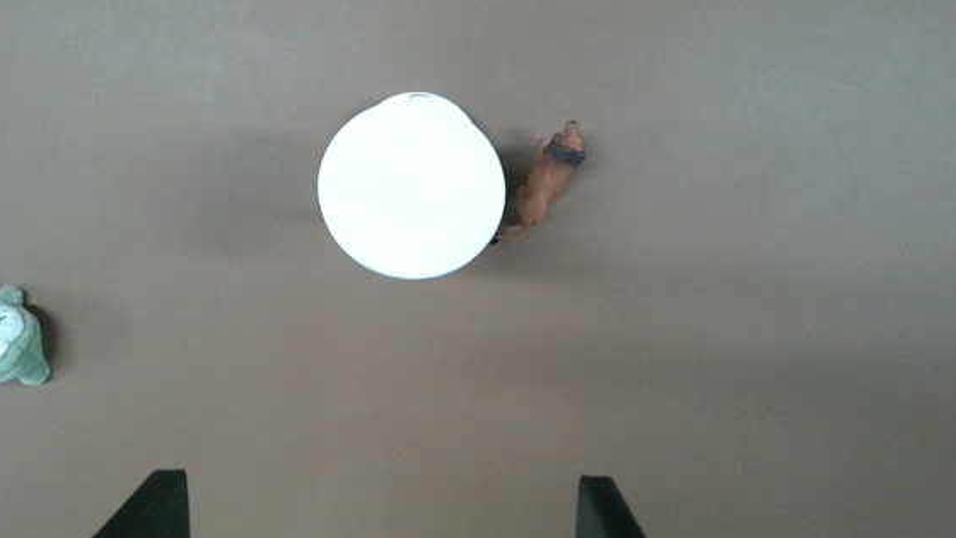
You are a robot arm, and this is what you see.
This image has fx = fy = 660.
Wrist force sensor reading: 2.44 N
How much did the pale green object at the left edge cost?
I can't tell its price from the photo.
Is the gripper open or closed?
The gripper is open.
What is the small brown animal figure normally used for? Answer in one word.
Play
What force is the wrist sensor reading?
The wrist force sensor reads 2.44 N.
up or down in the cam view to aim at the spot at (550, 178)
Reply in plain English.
Head up to aim at the spot at (550, 178).
